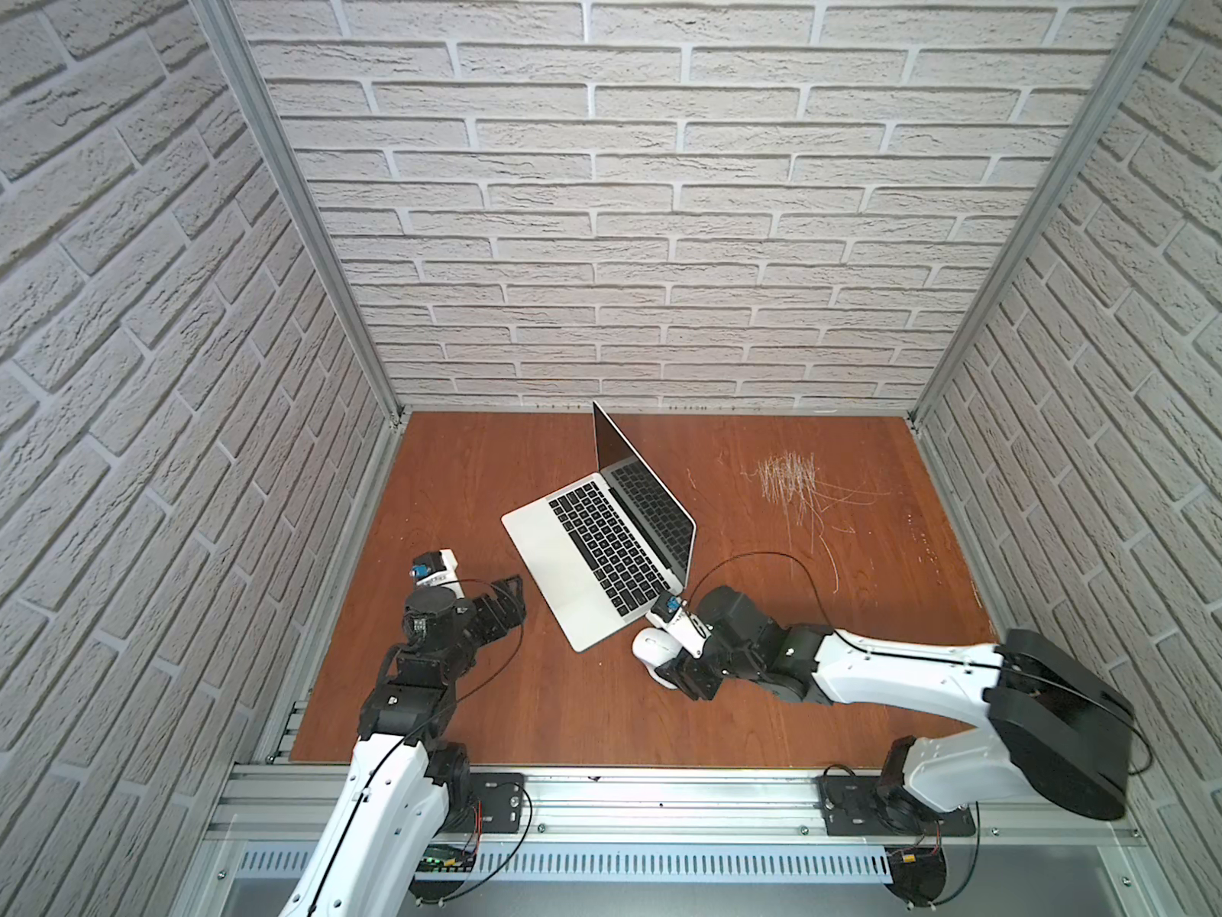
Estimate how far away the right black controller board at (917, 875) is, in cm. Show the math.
Physical span ≈ 7.4 cm
Edges: (888, 875), (946, 875)
Span in pixels = 946 − 888 = 58 px
Focal length ≈ 550 px
Distance = focal length × physical span ÷ span in pixels = 550 × 7.4 ÷ 58 = 70.2 cm
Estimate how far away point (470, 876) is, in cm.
70.5
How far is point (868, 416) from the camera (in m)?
1.24
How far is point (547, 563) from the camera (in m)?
0.98
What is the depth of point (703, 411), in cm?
126.8
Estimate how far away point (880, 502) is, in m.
1.08
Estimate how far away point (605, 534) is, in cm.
102.5
